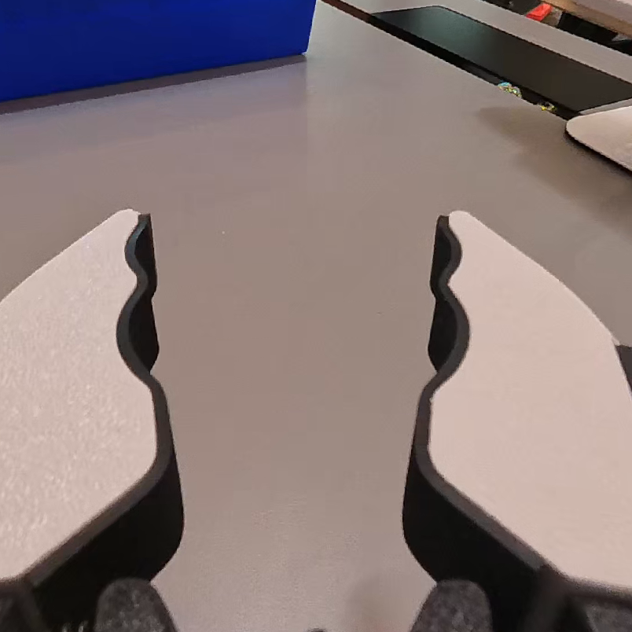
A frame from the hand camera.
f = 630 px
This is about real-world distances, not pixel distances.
point column 445, row 263 to point column 591, row 302 dist - 202 millimetres
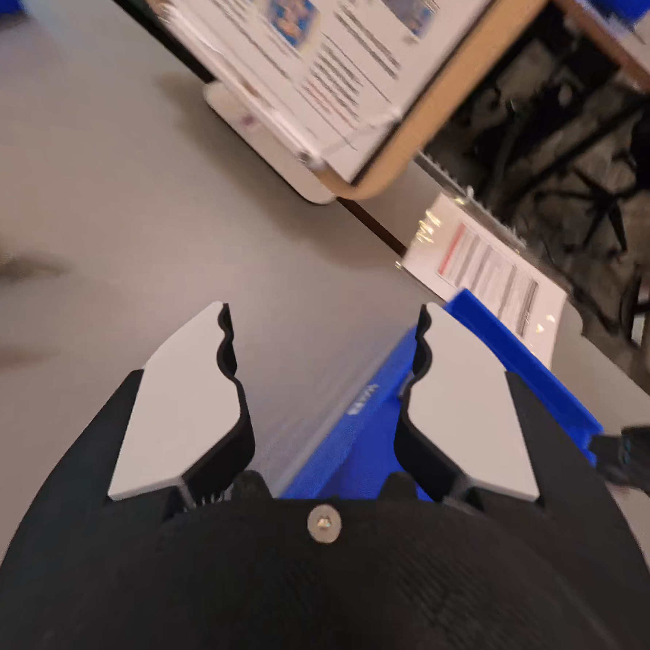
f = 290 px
point column 599, row 517 to point column 267, row 61 dist - 376 millimetres
